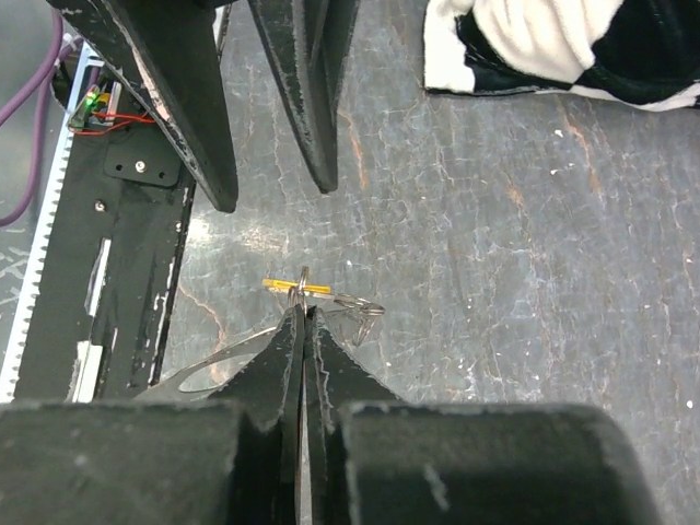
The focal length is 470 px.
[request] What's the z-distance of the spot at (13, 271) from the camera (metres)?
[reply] 0.398 m
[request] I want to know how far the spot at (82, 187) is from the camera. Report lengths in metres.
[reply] 0.419 m
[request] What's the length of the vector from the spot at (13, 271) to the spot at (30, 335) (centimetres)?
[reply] 5.9 cm
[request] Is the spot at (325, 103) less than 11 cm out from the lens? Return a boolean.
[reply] false
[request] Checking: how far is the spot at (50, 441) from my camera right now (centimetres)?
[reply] 3.0 cm
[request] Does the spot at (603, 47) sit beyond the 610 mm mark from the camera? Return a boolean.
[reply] false
